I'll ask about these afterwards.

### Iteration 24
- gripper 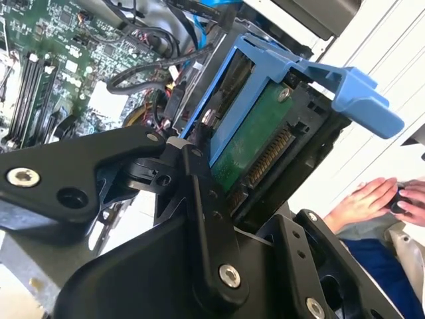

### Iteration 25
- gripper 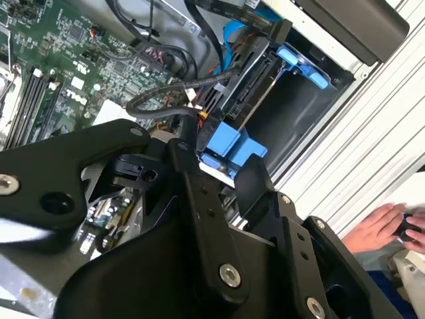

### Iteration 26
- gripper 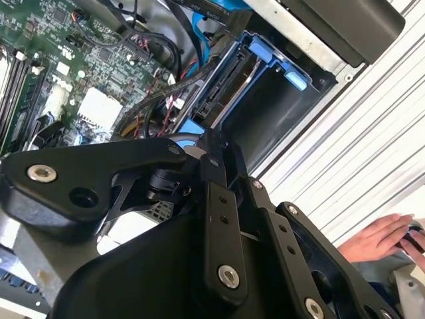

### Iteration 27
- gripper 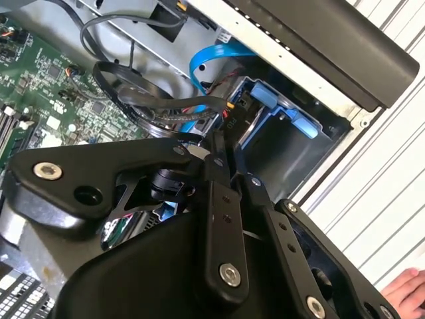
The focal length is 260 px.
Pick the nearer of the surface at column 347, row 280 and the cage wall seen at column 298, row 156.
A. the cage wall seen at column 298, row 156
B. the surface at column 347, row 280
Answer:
B
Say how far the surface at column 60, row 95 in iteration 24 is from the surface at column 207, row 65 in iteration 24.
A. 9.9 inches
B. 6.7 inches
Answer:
A
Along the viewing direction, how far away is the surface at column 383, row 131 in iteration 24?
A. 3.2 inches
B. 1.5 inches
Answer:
A
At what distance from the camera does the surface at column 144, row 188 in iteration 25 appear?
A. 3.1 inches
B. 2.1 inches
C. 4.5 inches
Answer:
C
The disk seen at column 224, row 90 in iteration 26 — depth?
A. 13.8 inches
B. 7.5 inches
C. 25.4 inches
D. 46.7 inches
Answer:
B
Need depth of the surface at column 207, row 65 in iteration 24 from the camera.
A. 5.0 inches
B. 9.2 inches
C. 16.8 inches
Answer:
B
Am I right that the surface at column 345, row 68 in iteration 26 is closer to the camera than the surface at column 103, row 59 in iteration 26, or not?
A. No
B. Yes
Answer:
B
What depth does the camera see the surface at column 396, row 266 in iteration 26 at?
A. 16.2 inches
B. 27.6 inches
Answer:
B
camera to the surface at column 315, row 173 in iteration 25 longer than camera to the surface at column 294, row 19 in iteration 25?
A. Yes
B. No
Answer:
A
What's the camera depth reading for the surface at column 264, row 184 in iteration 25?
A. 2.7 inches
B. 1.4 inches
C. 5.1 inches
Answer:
C
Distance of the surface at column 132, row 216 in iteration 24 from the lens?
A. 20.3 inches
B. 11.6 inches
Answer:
B
